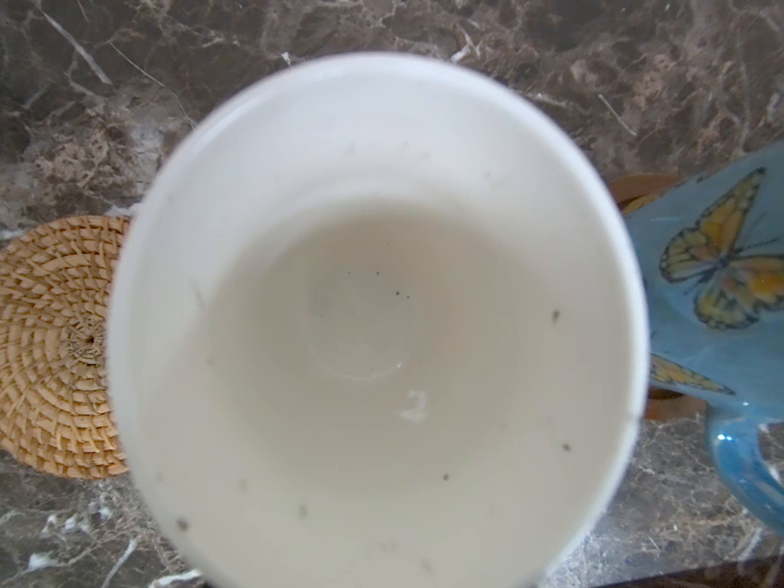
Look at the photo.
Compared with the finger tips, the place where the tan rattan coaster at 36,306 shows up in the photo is higher.
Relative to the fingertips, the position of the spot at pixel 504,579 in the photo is lower.
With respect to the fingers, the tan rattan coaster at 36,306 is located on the left.
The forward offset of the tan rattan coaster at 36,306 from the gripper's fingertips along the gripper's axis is 3 inches.
